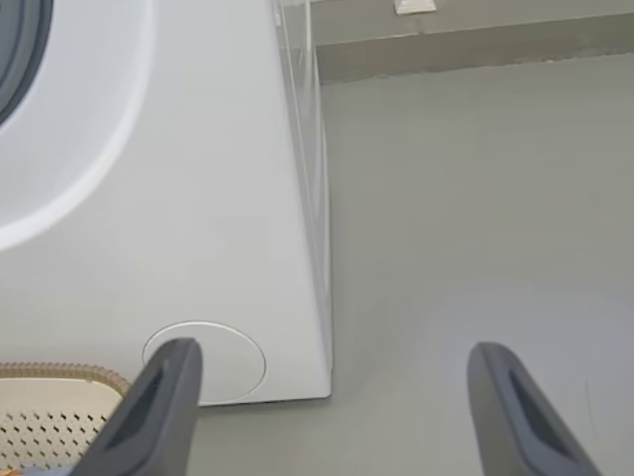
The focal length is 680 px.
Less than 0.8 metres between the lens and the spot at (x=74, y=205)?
yes
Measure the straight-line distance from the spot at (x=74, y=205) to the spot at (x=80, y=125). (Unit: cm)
I'd say 5.8 centimetres.
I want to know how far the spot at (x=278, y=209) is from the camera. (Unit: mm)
That's 471 millimetres.
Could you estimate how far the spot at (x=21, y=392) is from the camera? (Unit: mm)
Somewhere near 532 millimetres.
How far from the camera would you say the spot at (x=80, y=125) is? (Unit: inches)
17.9 inches from the camera.
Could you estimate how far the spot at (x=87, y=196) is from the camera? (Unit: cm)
About 46.9 centimetres.
